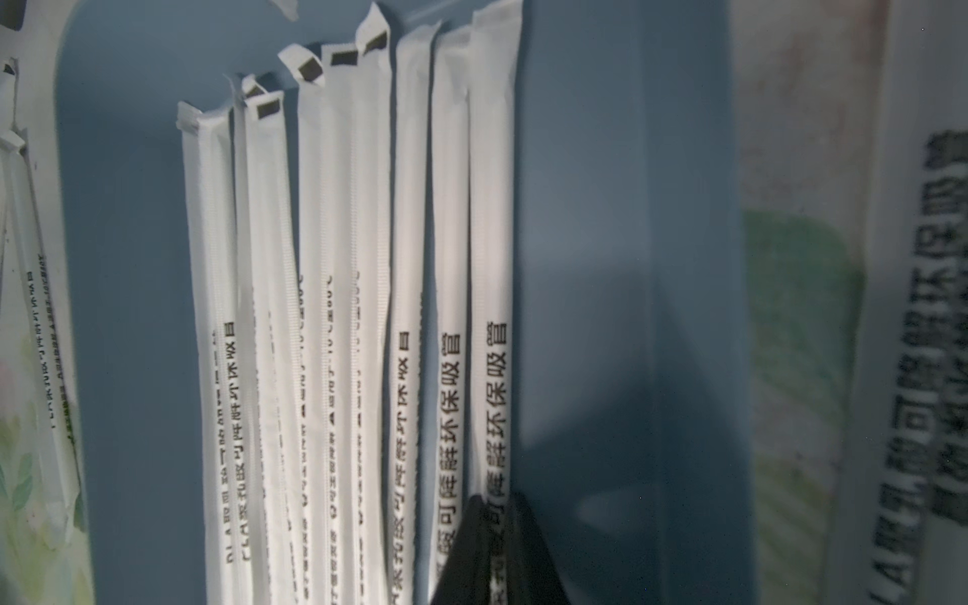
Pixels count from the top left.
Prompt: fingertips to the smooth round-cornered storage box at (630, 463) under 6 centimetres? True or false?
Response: True.

